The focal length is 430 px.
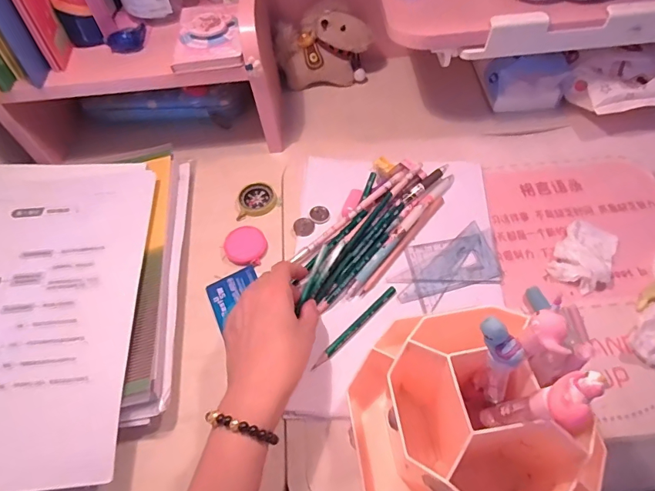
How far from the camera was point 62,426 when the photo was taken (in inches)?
13.66

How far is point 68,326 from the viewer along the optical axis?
15.15 inches

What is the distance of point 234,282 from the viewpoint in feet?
1.49

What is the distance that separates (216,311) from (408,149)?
1.019 ft

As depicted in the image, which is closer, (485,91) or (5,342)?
(5,342)

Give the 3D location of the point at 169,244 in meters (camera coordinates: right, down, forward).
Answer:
(-0.164, -0.002, 0.449)

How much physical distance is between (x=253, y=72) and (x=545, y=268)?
369 mm

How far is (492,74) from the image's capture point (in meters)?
0.55

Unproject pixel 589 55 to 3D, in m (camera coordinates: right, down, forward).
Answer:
(0.326, -0.237, 0.522)

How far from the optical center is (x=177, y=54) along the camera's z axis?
456mm

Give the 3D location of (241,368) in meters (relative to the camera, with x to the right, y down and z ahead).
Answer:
(-0.064, 0.092, 0.327)

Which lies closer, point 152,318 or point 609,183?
point 152,318

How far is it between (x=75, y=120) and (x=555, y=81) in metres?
0.63

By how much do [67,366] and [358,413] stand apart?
24.9 centimetres

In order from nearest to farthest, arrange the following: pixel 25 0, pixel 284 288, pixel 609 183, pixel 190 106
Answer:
pixel 284 288
pixel 25 0
pixel 609 183
pixel 190 106

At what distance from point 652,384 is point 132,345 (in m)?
0.46

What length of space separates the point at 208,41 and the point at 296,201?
19.5 cm

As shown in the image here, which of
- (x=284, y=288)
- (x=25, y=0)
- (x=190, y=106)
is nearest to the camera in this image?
(x=284, y=288)

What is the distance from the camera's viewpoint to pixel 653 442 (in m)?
0.35

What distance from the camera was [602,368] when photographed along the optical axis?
384 millimetres

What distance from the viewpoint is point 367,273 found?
43.8 centimetres

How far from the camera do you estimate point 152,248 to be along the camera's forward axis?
0.43m
